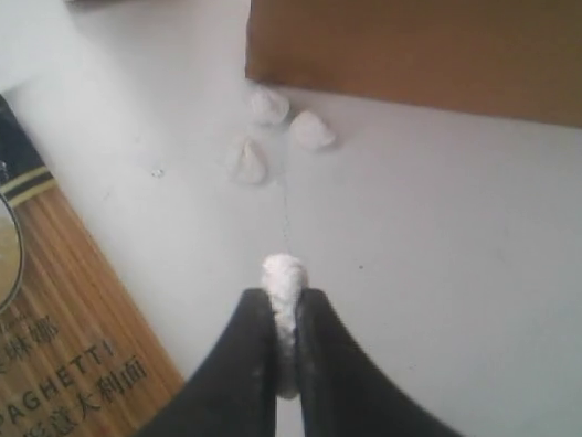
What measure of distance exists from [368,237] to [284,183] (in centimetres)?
5.0

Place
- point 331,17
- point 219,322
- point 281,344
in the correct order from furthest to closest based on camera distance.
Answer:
point 219,322, point 331,17, point 281,344

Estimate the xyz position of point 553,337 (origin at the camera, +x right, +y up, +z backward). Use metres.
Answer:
(0.127, -0.057, -0.274)

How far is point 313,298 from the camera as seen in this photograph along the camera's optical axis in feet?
0.369

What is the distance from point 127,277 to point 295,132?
0.357 feet

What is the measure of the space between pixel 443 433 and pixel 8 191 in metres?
0.225

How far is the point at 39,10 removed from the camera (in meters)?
0.274

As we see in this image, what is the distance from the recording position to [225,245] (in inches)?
10.46

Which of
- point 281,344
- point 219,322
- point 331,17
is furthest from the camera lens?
point 219,322

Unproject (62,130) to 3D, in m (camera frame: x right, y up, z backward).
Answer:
(-0.114, 0.044, -0.267)

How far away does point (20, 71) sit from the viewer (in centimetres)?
26.9

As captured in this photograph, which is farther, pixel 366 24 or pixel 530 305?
pixel 530 305

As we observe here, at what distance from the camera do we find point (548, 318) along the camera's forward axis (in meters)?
0.275

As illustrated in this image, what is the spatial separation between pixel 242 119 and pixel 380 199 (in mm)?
81

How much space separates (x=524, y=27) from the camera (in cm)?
20.2

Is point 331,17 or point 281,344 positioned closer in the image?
point 281,344

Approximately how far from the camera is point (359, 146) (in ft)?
0.913

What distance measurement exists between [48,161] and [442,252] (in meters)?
0.200

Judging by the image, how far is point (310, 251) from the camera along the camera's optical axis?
0.269 meters

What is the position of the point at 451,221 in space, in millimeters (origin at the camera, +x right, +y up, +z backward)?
(80, -1, -277)

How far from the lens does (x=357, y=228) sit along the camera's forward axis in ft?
0.893
